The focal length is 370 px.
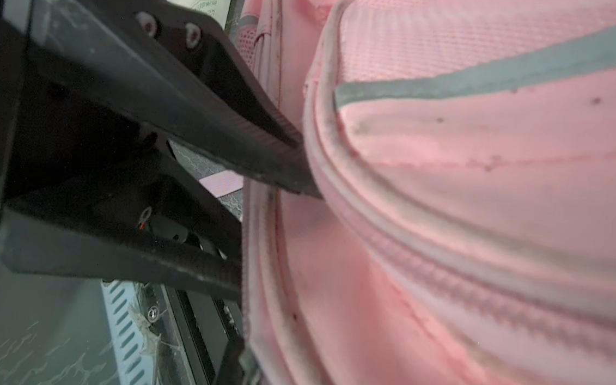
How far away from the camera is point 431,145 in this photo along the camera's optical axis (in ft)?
0.215

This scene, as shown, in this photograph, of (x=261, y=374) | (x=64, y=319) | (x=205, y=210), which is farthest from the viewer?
(x=64, y=319)

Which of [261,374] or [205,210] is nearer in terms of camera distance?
[261,374]

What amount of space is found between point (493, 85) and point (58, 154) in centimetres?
11.0

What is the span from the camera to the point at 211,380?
0.947 feet

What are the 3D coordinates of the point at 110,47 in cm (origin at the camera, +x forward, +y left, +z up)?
(7.2, 4.4, 3.0)

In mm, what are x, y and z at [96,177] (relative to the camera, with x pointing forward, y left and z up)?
(111, 69, 4)

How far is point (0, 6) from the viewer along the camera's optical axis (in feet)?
0.259

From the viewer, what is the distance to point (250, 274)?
89mm

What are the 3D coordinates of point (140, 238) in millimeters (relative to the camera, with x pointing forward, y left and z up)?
(95, 45, -11)

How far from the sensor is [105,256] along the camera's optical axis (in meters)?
0.093

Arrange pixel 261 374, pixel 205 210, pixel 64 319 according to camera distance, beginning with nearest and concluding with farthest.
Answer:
pixel 261 374
pixel 205 210
pixel 64 319

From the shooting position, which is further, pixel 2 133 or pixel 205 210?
pixel 205 210

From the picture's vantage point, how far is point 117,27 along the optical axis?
7.2cm

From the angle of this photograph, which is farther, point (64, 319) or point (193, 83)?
point (64, 319)

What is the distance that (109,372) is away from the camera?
0.326m

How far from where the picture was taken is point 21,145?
8.6 cm

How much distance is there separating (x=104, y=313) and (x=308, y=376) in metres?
0.349

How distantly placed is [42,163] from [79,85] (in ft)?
0.109

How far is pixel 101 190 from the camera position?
4.22 inches

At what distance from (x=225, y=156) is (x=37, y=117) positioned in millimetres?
53
